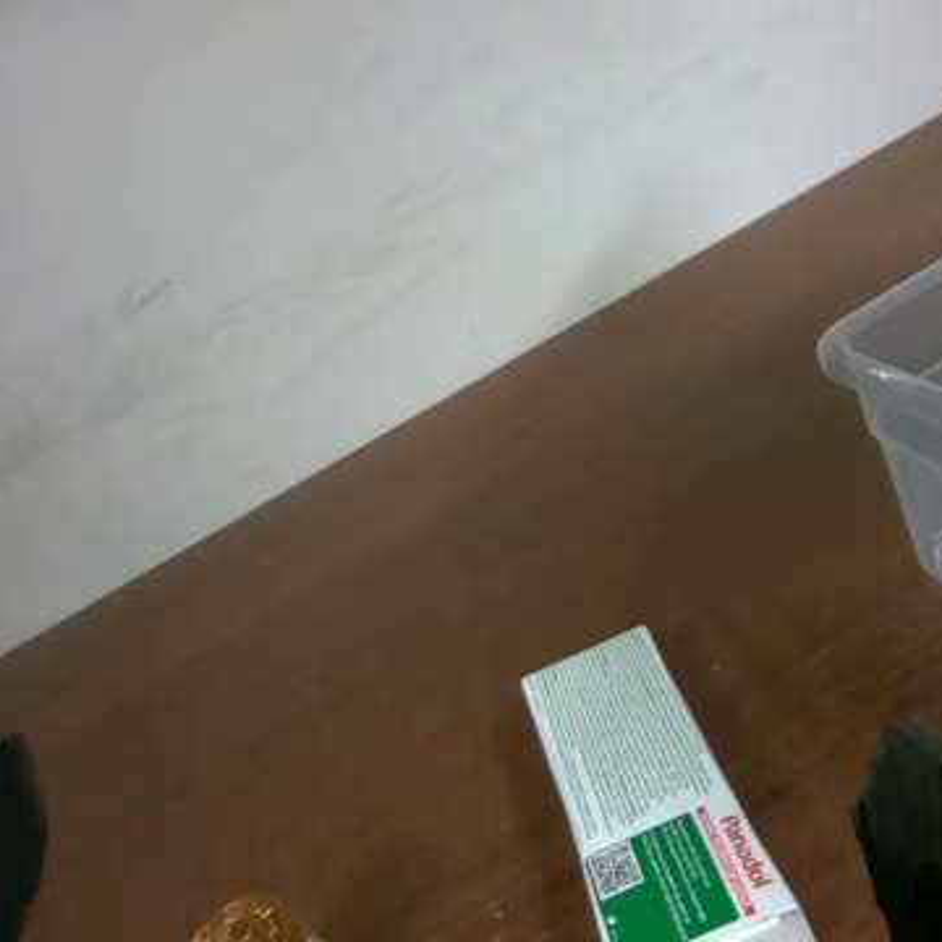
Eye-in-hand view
To reach the box seen at (681,872), how far do I go left or right, up or down, forward or back? [inches]
=> Right: 2.4 in, down: 5.0 in and forward: 3.5 in
